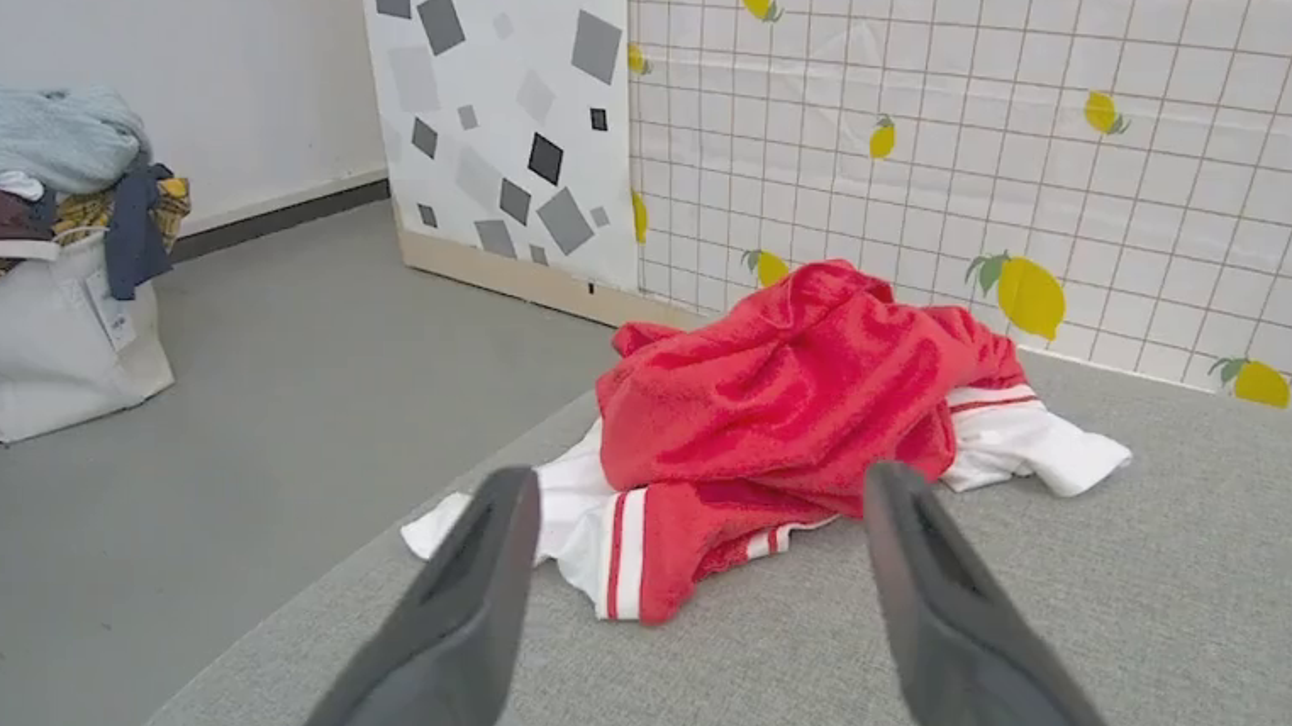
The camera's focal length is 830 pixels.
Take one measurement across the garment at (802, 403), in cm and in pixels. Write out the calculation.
Physical size ≈ 10.3 cm
Edges: (768, 289), (838, 520)
Size in the image = sqrt((838 - 768)^2 + (520 - 289)^2) = 241 px
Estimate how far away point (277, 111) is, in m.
1.708
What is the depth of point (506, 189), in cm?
135.3
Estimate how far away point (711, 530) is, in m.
0.303
